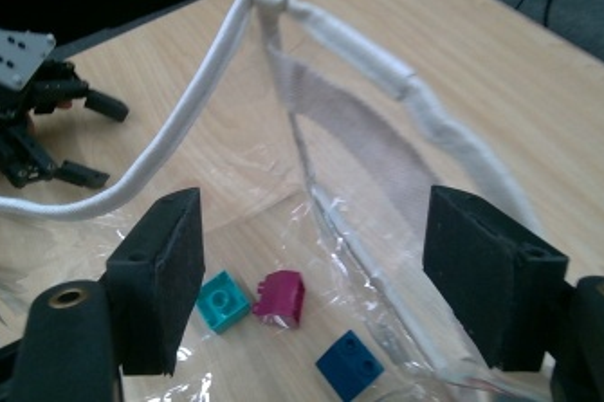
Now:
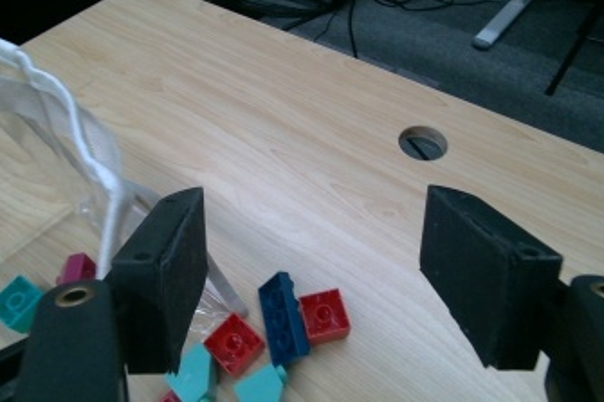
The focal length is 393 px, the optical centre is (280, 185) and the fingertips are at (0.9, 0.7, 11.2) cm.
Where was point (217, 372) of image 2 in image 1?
out of view
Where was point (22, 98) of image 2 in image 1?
[325, 105]
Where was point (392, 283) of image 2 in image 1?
out of view
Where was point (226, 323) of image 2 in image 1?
out of view
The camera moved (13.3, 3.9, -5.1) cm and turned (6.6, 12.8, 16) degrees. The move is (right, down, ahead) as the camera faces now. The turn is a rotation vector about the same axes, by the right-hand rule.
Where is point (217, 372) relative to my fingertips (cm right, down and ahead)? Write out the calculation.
In image 1: out of view, so can't triangulate
Estimated depth ~ 27.8 cm
Right of the camera = (x - centre x) * depth / focal length = (217 - 280) * 27.8 / 393 = -4.5 cm
Down from the camera = (y - centre y) * depth / focal length = (372 - 185) * 27.8 / 393 = 13.2 cm
Offset = (right, down, depth) - fingertips = (-4.5, 13.2, 27.8) - (0.9, 0.7, 11.2) = (-5.4, 12.5, 16.6) cm
Would closing now pinch that exact spot? no
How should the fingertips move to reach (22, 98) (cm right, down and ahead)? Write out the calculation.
In image 1: (325, 105)
Lens distortion: small
Without the rotation = (325, 105) rotated by (-6.6, -12.8, -16) degrees = (221, 154)
Shift in x = 221 - 22 = 199 px
Pixels from centre = 221 - 280 = -59 px
Depth = (focal length * move right - pixels from centre * move ahead) / shift = (393 * 13.3 - (-59) * (-5.1)) / 199 = (5226.9 - 300.9) / 199 = 4926 / 199 = 24.8 cm
Right of the camera ~ -16.4 cm
Down from the camera ~ -5.6 cm
Offset = (right, down, depth) - fingertips = (-16.4, -5.6, 24.8) - (0.9, 0.7, 11.2) = (-17.3, -6.3, 13.6) cm
Would closing now pinch that exact spot? no
